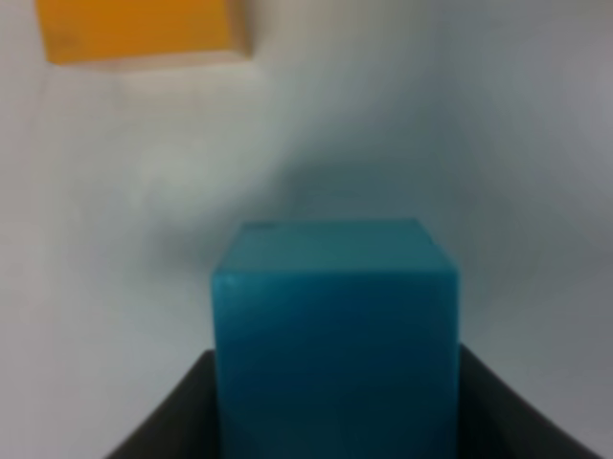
<question>Compared to the loose sky-blue cube at pixel (335, 315), how much farther from the lens is the surface at (541, 90), in cm?</question>
<answer>5.6 cm</answer>
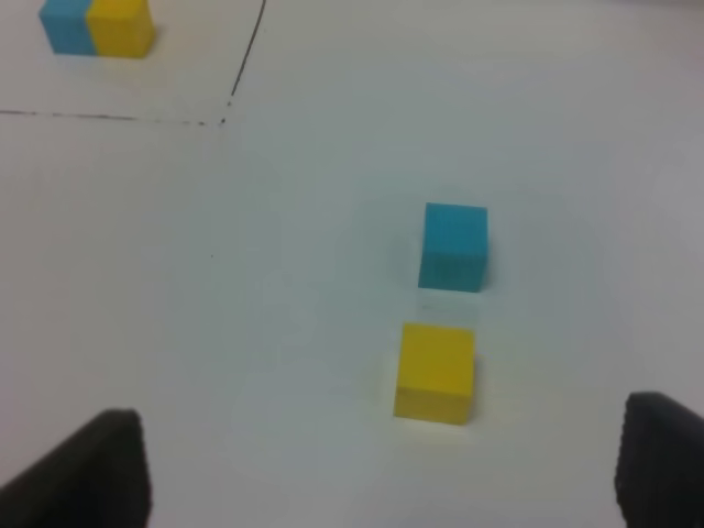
<question>Compared to the blue cube at pixel (453, 245), how much farther from the lens is the surface at (28, 204), in cm?</question>
<answer>6.8 cm</answer>
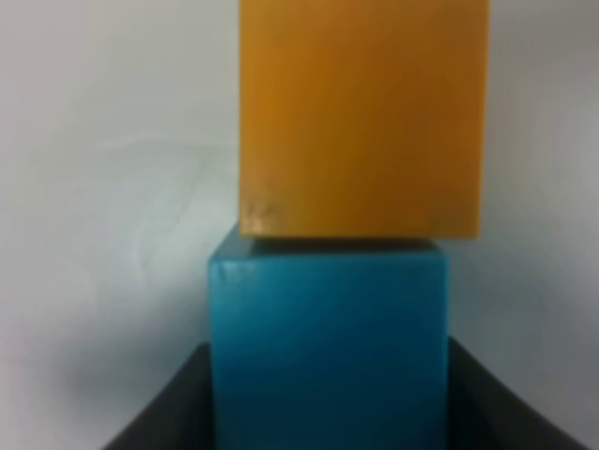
<question>Compared to the loose sky blue cube at pixel (328, 347), how much farther from the lens is the surface at (466, 308), in cm?</question>
<answer>2.5 cm</answer>
